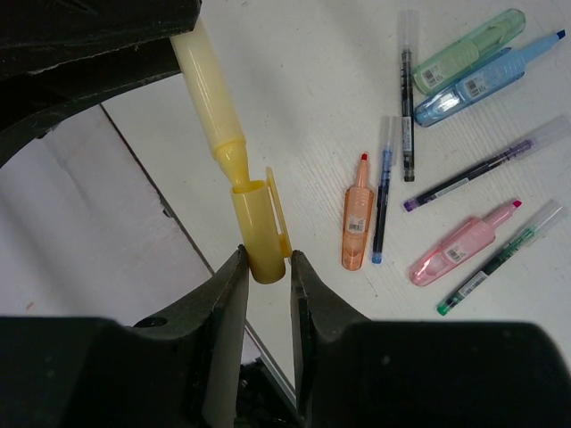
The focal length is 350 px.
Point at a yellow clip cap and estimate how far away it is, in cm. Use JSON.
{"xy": [266, 245], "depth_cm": 13.4}
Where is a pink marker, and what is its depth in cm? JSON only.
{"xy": [476, 234], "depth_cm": 30.7}
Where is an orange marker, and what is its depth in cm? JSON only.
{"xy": [359, 196], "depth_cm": 33.0}
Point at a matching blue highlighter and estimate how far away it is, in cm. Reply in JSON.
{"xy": [504, 69], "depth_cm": 26.9}
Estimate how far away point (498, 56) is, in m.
0.270
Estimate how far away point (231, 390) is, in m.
0.089
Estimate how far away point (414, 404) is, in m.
0.030
